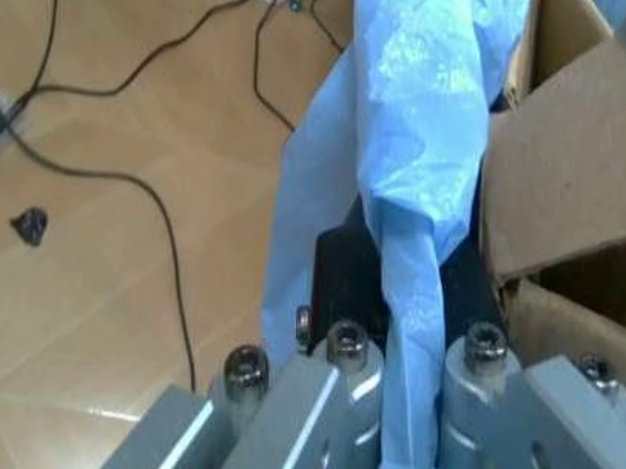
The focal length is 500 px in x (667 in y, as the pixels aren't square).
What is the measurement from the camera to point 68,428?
78.0cm

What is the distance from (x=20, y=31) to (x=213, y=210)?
46.5 centimetres

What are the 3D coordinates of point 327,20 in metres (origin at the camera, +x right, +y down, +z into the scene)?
(0.041, -0.399, 1.237)

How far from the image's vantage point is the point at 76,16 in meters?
1.050

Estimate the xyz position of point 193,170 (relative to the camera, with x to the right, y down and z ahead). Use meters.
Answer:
(-0.228, -0.093, 0.989)

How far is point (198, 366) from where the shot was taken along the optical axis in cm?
85.8

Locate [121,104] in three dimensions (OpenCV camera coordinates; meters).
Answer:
(-0.372, -0.192, 1.001)

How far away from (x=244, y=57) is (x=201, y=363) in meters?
0.527

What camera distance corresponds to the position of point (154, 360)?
0.845 m

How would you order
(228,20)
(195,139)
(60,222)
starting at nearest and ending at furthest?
1. (60,222)
2. (195,139)
3. (228,20)

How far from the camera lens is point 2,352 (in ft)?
2.613

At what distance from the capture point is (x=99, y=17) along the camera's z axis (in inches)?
41.89

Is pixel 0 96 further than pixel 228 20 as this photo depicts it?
No

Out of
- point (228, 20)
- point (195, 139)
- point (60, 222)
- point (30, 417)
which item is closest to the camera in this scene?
point (30, 417)

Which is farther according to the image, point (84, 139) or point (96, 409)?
point (84, 139)

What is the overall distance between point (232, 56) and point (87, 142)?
334 mm

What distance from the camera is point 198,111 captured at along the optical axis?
104.1 cm

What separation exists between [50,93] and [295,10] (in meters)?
0.557

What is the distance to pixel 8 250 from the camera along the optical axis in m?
0.852

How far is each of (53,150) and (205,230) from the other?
0.292 m

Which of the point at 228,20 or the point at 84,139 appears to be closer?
the point at 84,139

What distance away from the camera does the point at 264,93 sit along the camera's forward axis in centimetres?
110.0

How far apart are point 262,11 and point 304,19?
10.1 centimetres
